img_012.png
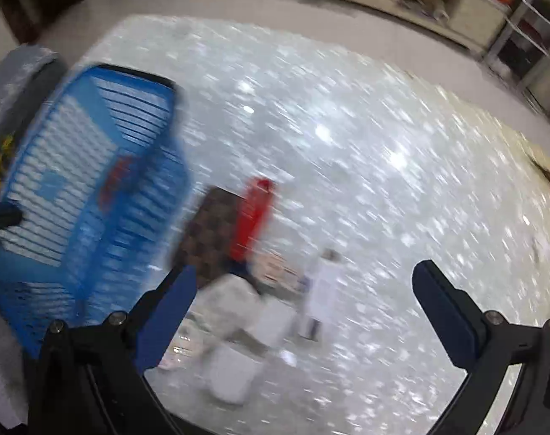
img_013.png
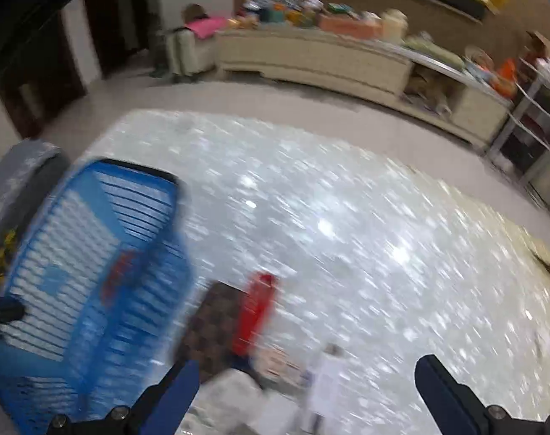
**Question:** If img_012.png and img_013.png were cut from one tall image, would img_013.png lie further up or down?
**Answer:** Up

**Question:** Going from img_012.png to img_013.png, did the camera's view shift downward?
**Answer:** No

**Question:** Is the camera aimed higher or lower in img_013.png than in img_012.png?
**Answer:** Higher

